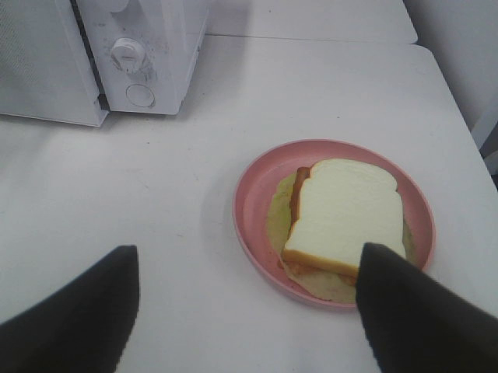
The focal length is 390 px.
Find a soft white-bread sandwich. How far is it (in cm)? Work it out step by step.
Position in the image: (350, 206)
Edge pixels: (296, 205), (402, 230)
Apparent size = √((402 − 296)² + (230 − 205)²) = 109 px
True size ≈ 10.3 cm
Distance = focal length × true size / apparent size = 390 × 10.3 / 109 = 36.9 cm
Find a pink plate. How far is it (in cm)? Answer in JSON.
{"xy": [257, 186], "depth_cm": 45.3}
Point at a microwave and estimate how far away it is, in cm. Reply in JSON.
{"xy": [80, 60], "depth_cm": 46.8}
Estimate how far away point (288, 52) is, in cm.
66.5
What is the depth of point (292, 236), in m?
0.367
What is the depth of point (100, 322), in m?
0.090
